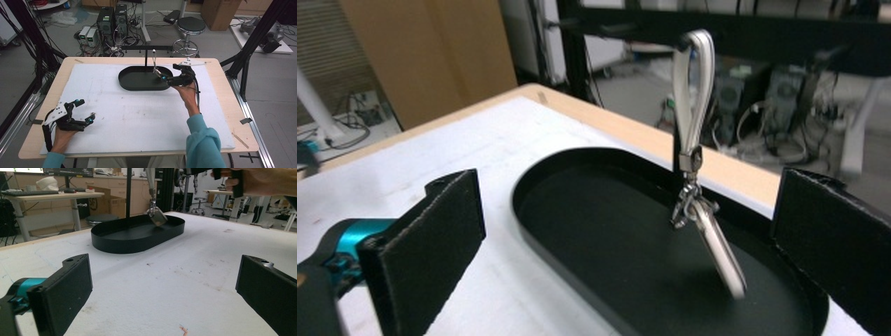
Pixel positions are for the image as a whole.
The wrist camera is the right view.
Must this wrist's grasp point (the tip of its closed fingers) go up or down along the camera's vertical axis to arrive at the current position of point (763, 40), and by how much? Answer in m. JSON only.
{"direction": "up", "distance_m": 0.079}

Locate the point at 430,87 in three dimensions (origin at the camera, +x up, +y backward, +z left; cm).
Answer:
(49.5, -187.1, 100.6)

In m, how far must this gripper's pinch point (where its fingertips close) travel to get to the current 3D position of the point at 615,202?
0.230

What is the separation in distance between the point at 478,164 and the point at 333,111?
2.379 meters

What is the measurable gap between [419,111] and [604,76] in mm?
1551

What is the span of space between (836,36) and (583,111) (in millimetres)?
463

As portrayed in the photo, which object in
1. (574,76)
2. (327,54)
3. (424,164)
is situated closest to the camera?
(424,164)

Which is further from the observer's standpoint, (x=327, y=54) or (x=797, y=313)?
(x=327, y=54)

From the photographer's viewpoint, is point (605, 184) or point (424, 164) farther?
point (424, 164)

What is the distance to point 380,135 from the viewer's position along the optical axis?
190.6 cm

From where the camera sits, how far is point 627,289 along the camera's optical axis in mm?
251

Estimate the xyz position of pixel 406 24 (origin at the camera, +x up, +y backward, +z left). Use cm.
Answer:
(78.3, -165.1, 102.1)

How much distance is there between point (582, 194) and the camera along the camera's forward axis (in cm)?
35.5

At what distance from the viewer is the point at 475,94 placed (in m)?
2.009

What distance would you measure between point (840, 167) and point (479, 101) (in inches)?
80.54

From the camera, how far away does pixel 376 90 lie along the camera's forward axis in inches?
89.53

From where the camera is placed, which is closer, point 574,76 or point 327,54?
point 574,76

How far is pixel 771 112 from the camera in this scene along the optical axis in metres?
1.531

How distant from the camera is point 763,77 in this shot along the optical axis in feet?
4.829

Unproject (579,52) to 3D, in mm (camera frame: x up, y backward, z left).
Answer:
(531, -1403, 67)

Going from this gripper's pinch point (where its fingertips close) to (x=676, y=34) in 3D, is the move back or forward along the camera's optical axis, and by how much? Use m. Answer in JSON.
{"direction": "forward", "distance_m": 0.101}

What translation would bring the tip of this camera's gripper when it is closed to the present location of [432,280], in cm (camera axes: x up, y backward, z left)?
(-1.8, 4.7, 4.4)

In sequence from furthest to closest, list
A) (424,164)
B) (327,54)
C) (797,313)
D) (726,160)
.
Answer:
(327,54), (424,164), (726,160), (797,313)

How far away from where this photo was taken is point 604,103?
2316 millimetres

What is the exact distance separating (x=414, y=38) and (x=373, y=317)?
1.872 m

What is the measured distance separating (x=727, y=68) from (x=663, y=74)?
3.946 feet

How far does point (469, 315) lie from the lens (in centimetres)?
24.7
